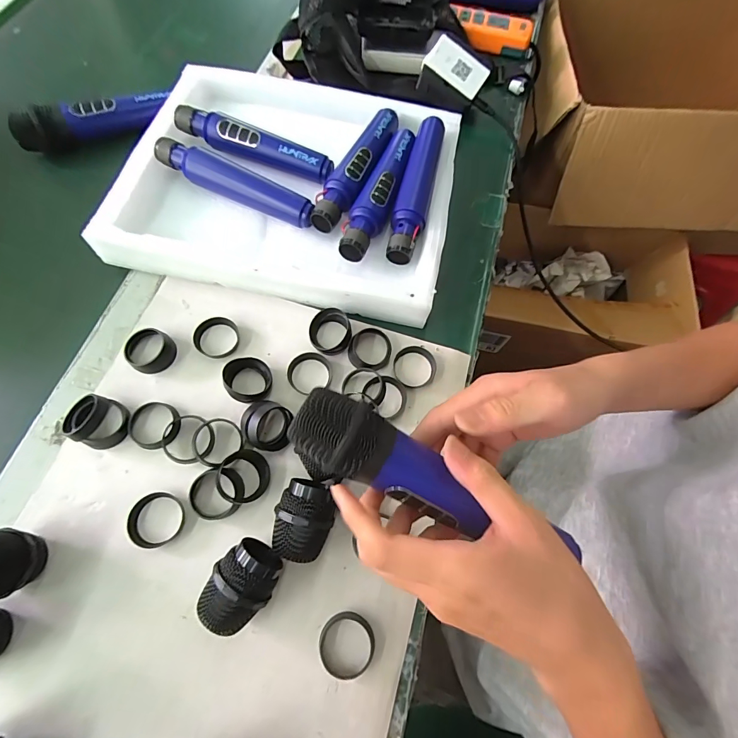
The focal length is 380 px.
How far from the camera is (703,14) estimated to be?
2.468 ft

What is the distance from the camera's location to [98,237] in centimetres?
38.1

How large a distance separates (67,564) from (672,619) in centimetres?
44.6

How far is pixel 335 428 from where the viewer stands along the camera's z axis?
22.4 cm

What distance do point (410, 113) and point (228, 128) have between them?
0.222 metres

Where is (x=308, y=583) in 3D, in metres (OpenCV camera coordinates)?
(-0.052, 0.183, 0.325)

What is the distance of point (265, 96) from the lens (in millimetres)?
499

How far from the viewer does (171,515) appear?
0.333 meters

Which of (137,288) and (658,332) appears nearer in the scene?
(137,288)

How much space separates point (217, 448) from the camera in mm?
355

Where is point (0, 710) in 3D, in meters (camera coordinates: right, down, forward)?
(-0.266, 0.247, 0.276)

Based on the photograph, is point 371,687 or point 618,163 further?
point 618,163

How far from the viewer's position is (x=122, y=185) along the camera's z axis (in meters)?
0.410

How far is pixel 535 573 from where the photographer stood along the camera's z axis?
0.612 ft

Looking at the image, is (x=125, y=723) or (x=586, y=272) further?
(x=586, y=272)

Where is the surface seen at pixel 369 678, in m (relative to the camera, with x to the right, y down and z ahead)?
(0.001, 0.240, 0.296)

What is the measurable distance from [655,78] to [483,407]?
109.8cm

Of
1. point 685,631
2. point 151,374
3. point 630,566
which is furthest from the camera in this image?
point 151,374

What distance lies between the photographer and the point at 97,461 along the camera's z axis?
347 mm

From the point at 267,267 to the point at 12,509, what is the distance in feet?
1.011

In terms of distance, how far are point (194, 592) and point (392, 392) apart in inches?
9.55

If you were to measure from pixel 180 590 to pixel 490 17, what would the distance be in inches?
32.82

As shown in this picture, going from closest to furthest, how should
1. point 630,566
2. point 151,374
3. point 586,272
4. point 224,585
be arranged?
1. point 224,585
2. point 630,566
3. point 151,374
4. point 586,272
